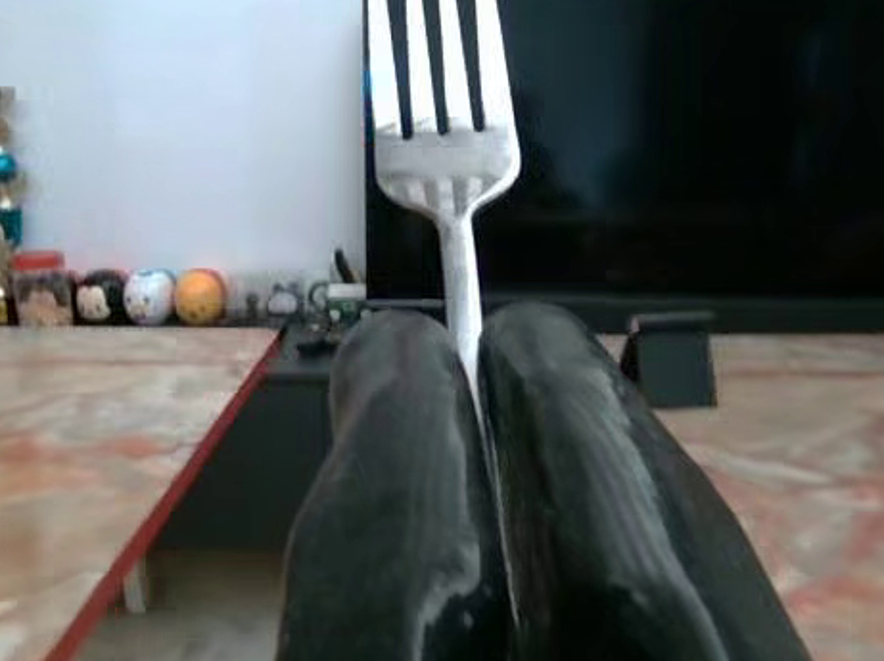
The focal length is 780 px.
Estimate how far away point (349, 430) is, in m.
0.074
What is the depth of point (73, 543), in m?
0.470
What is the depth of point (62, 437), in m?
0.628
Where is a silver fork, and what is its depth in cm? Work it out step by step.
Pixel: (443, 175)
Edges: (377, 169), (519, 160)
Size in pixels = √((519 − 377)² + (169 − 160)²) = 142 px
Physical size ≈ 2.3 cm
Depth = focal length × physical size / size in pixels = 780 × 2.3 / 142 = 12.6 cm
